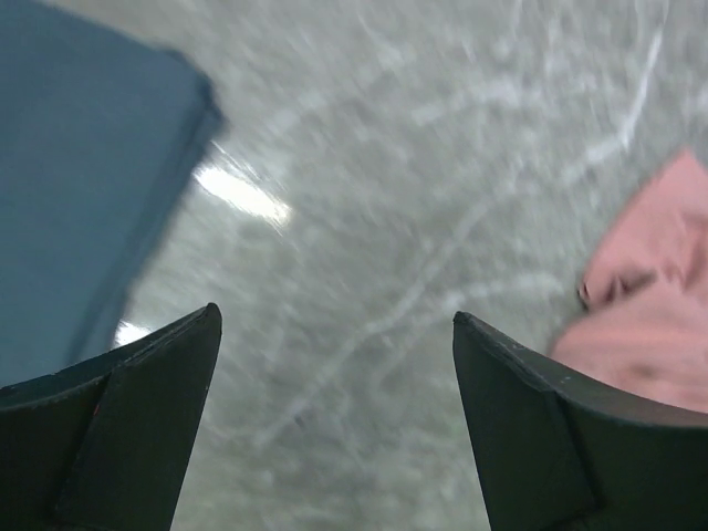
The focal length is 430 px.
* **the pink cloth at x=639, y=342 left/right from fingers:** right 225mm
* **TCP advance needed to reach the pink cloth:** 87mm
